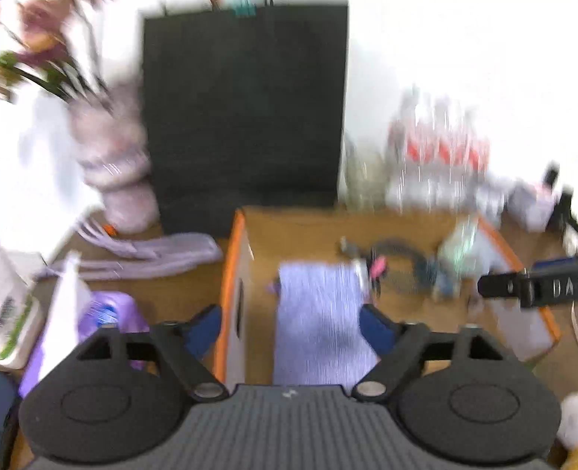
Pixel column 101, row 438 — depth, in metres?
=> ~0.035 m
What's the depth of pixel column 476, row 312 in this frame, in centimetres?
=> ~27.6 cm
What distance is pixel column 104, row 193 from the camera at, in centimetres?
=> ~36.5 cm
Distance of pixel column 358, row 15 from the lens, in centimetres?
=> ~30.4 cm
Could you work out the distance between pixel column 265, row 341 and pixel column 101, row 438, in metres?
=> ~0.236 m
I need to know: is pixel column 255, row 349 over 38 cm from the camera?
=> Nope
